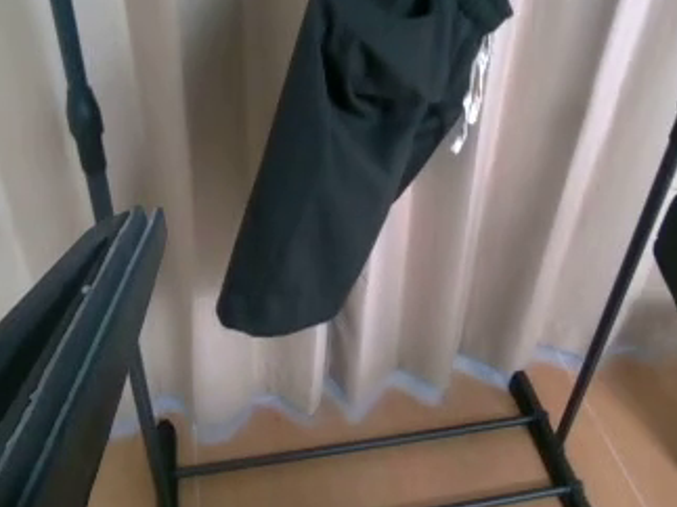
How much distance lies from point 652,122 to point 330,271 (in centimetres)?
77.7

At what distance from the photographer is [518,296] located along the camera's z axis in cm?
134.9

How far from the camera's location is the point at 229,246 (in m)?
1.124

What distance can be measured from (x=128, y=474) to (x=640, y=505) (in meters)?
0.980

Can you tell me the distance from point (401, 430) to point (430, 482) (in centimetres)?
13.3

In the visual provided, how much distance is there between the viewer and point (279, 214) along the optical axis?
1.928 ft

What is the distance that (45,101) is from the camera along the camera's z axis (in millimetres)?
907

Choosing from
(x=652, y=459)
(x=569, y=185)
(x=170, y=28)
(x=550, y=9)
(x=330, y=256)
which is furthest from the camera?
(x=652, y=459)

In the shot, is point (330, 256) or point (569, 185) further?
point (569, 185)

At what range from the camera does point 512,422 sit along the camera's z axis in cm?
141.8

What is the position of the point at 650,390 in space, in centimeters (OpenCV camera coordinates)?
(70.0, 30.7, 151.5)

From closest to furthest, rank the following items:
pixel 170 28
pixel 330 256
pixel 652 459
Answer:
pixel 330 256 → pixel 170 28 → pixel 652 459

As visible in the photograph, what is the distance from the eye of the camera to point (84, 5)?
0.842 m

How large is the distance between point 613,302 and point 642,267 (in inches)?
13.86

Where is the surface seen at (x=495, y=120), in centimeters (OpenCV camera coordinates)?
(25.3, -21.5, 109.8)

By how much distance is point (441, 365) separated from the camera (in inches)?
54.91

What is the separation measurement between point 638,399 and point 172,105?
1.175 metres

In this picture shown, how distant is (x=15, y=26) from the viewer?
2.751 ft

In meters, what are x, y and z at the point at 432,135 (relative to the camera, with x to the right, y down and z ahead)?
(0.115, -0.145, 0.832)

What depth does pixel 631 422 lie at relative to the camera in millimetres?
1446

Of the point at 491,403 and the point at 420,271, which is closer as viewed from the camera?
the point at 420,271

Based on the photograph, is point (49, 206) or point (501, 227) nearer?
point (49, 206)

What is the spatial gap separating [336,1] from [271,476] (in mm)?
1023
